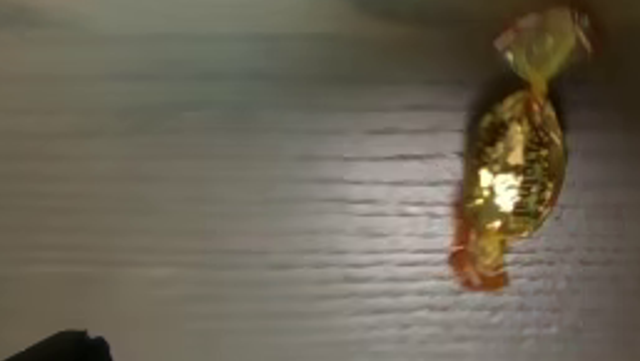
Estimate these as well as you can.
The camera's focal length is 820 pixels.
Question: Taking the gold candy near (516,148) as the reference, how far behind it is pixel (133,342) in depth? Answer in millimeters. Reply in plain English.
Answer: Estimated 45 millimetres.

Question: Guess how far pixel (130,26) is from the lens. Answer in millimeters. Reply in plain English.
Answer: 172 millimetres.

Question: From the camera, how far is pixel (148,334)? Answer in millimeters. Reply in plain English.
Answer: Looks like 195 millimetres.

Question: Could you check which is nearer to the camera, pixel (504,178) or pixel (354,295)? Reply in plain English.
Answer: Closer: pixel (504,178)

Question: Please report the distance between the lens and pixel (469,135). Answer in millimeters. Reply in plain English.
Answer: It's about 168 millimetres away.

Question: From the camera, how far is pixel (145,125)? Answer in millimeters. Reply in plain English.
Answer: Roughly 179 millimetres from the viewpoint.

